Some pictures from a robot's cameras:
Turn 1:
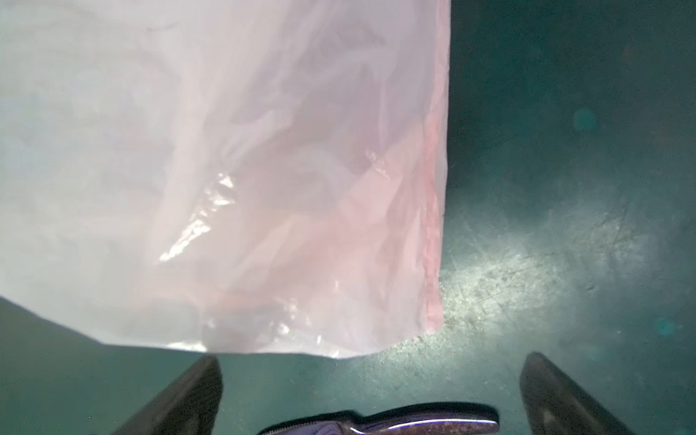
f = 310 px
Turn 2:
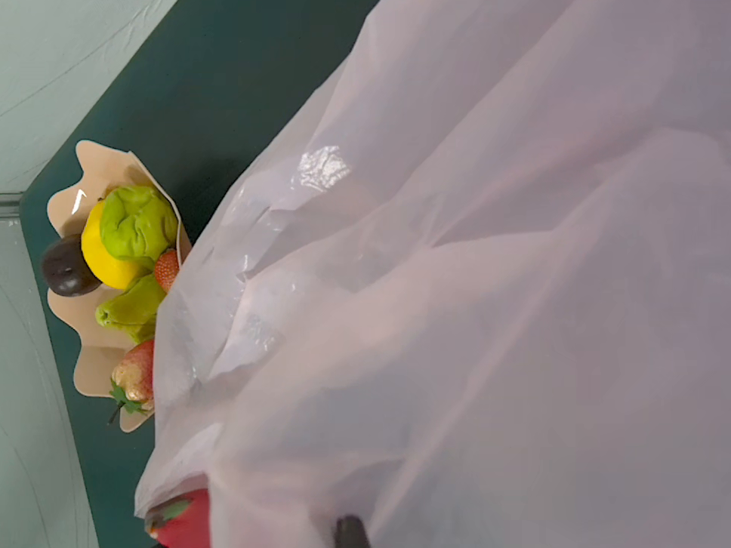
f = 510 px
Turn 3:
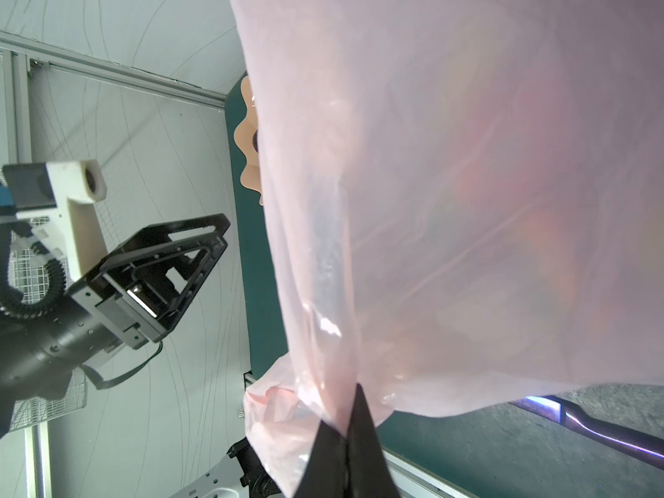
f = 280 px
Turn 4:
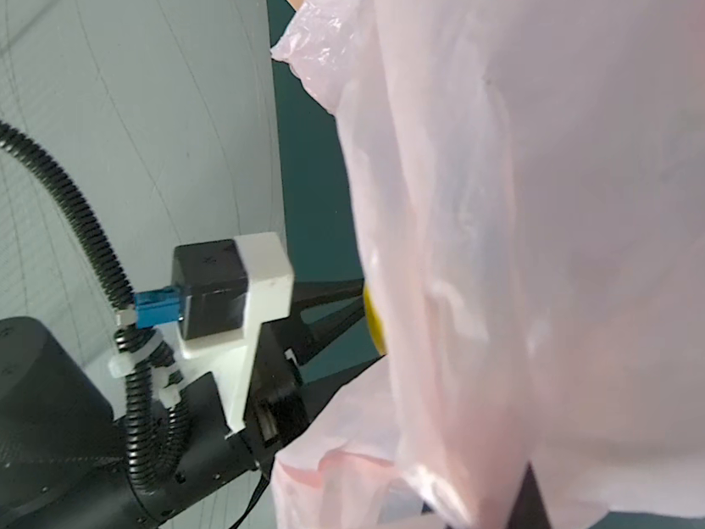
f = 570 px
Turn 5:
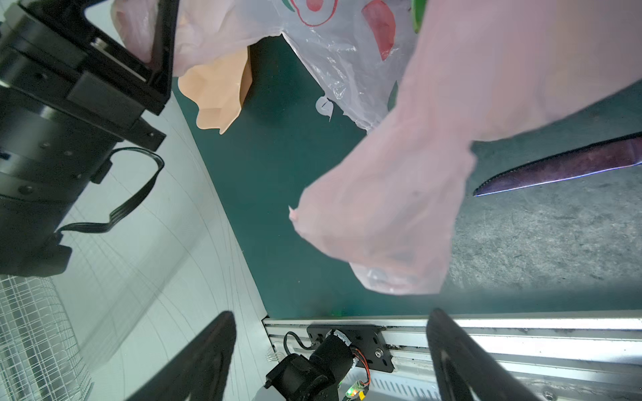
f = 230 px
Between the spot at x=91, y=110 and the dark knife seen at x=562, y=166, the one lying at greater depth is the dark knife seen at x=562, y=166.
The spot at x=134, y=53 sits 14.9 cm from the camera.
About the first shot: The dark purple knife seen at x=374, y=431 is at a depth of 23.0 cm.
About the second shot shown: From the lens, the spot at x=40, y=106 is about 56.9 cm away.
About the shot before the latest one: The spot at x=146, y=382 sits 30.4 cm from the camera.
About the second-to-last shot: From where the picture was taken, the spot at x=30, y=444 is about 30.2 cm away.
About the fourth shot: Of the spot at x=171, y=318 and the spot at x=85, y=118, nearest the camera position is the spot at x=171, y=318.
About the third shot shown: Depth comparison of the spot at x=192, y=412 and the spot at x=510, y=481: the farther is the spot at x=192, y=412.
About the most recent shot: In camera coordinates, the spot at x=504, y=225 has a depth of 22.9 cm.
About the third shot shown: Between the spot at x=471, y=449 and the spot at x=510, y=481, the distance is 4.3 cm.
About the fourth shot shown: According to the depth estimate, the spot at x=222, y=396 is 31.9 cm from the camera.
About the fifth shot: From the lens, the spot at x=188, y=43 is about 17.7 cm away.
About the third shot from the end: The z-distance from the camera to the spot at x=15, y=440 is 48.7 cm.
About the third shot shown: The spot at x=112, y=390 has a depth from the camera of 58.0 cm.
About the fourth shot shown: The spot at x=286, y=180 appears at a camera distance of 81.5 cm.
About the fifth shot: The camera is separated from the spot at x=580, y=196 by 18.8 cm.
